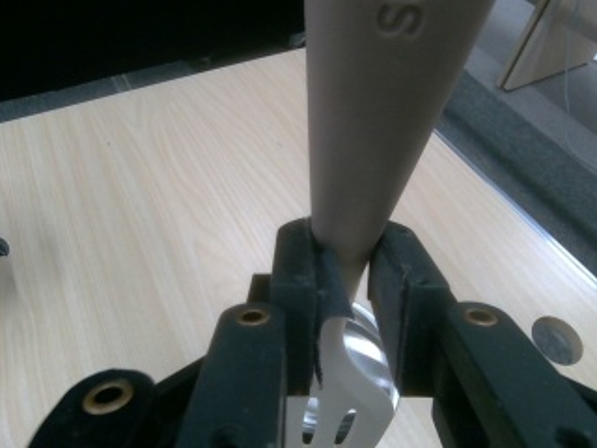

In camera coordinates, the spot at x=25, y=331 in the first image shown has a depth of 37 cm.
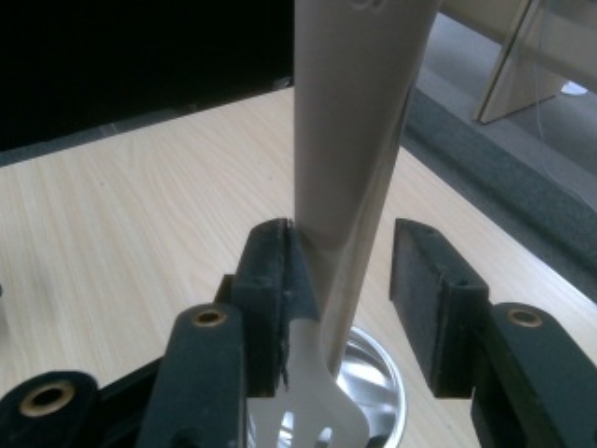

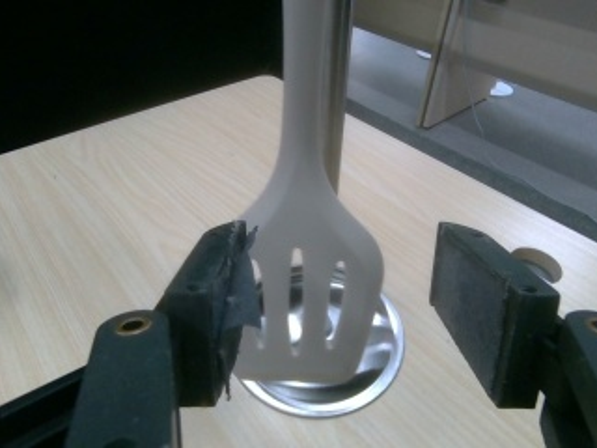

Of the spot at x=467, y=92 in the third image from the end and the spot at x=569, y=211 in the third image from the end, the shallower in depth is the spot at x=569, y=211 in the third image from the end.
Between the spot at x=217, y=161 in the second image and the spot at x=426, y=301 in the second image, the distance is 50 cm.
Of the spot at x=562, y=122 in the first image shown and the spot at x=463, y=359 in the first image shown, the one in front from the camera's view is the spot at x=463, y=359 in the first image shown.
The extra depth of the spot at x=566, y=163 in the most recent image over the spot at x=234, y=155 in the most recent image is 118 cm.
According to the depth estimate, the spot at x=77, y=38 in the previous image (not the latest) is 69 cm from the camera.
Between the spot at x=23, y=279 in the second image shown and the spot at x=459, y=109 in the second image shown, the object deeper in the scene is the spot at x=459, y=109 in the second image shown.
